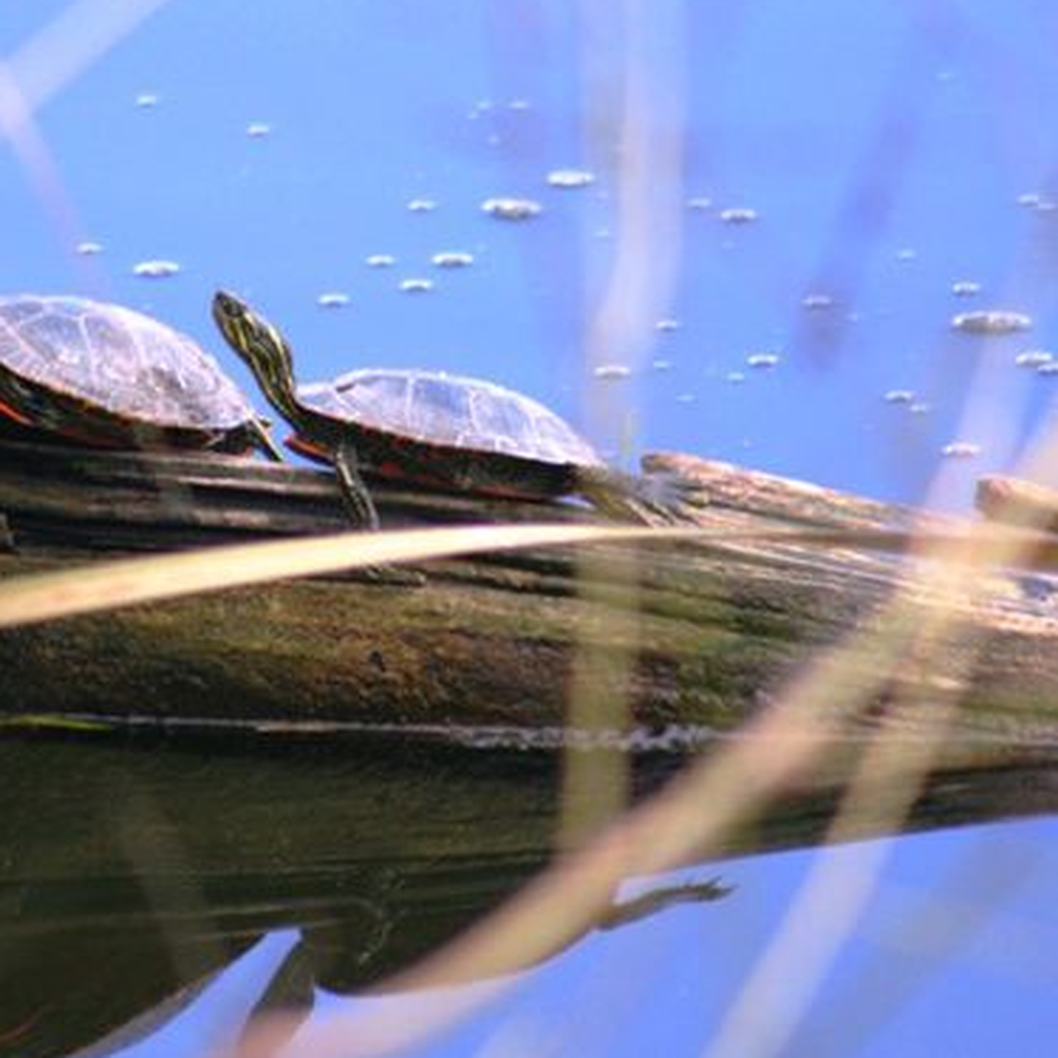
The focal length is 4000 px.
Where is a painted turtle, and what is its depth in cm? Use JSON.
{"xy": [434, 434], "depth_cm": 165.1}
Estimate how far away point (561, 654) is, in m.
1.67
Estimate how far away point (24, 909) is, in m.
1.44
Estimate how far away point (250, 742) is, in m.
1.68
